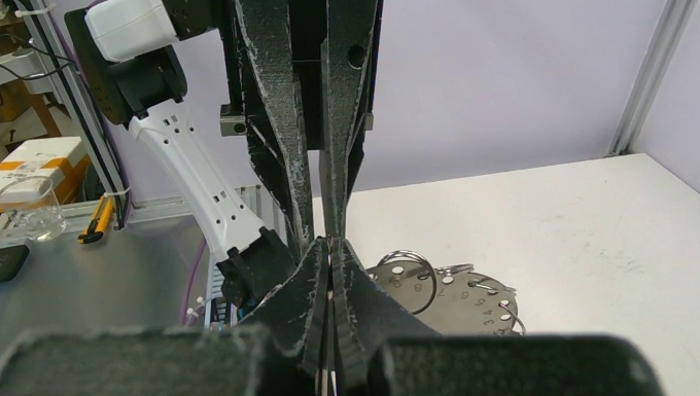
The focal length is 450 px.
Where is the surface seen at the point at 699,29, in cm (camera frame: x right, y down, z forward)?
(58.0, -28.0, 74.8)

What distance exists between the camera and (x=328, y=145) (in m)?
0.18

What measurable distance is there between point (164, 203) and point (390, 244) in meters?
0.44

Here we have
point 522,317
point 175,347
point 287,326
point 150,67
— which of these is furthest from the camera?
point 522,317

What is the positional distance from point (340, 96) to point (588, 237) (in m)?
0.69

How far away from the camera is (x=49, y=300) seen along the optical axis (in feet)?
2.18

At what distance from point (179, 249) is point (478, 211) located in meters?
0.52

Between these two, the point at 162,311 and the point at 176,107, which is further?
the point at 162,311

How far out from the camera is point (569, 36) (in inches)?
30.70

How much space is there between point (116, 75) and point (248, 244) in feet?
0.79

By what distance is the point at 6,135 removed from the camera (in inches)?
103.89

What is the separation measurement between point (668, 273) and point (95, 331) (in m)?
0.84

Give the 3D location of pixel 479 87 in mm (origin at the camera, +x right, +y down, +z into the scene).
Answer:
(234, -200, 814)

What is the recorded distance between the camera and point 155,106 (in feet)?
1.63

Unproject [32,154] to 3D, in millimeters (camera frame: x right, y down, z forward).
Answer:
(-942, -128, 1273)

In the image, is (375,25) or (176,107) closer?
(375,25)

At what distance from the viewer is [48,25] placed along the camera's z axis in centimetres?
61.2

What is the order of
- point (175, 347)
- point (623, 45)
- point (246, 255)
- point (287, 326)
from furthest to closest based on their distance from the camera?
point (623, 45), point (246, 255), point (287, 326), point (175, 347)

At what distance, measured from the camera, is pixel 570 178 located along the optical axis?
857 millimetres

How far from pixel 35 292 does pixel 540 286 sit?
774mm

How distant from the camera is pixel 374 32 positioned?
188 mm

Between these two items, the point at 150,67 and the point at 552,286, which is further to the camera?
the point at 552,286

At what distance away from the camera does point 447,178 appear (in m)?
0.93
